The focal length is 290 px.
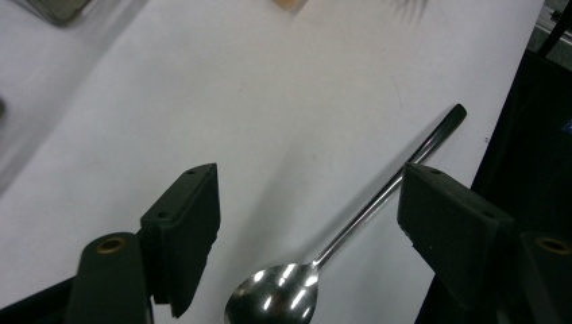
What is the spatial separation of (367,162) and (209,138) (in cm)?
9.0

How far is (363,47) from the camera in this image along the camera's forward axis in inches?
7.12

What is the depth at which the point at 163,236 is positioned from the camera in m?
0.07

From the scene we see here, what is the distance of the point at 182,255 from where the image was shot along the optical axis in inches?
2.73

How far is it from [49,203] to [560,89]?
307 millimetres

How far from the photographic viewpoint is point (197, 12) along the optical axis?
0.573ft

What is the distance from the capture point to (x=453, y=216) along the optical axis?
7.5cm

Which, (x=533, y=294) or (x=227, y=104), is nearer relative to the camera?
(x=533, y=294)

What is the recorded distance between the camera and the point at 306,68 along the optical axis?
175 millimetres

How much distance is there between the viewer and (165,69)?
0.543 feet

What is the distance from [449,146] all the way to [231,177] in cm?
13.0

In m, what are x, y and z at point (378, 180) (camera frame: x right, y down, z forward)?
(0.052, 0.010, 0.166)

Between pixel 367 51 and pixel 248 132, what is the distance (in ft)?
0.29

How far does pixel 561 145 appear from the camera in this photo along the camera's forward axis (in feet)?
0.59

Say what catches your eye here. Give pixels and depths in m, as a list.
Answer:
- metal spoon (283, 297): 0.147 m

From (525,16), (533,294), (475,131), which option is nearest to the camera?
(533,294)

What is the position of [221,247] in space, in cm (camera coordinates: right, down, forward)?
(-3.3, 4.4, 15.0)

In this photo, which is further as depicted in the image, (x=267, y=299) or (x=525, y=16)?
(x=525, y=16)
